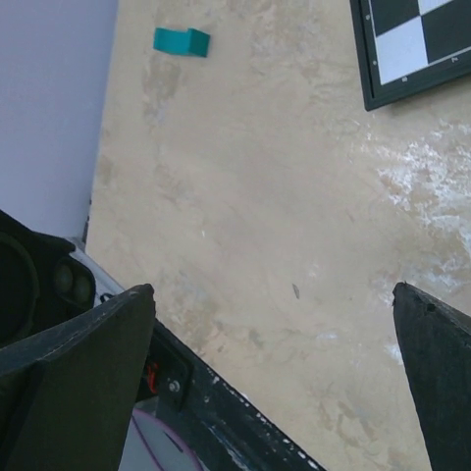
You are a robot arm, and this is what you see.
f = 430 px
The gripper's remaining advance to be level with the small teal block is 40.5 cm.
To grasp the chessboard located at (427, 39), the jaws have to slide right.
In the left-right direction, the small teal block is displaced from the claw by 10.1 cm left.
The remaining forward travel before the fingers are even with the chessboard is 21.4 cm.
